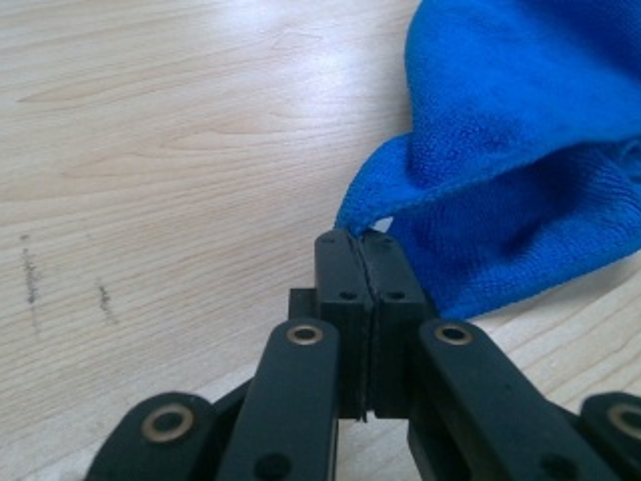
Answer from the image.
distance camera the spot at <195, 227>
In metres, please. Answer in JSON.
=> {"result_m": 0.161}
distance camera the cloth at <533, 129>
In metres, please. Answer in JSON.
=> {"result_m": 0.150}
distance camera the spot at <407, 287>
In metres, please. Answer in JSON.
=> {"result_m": 0.084}
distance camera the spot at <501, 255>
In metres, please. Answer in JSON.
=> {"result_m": 0.146}
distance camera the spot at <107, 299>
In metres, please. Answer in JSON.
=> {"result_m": 0.141}
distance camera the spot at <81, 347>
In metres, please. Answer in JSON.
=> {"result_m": 0.131}
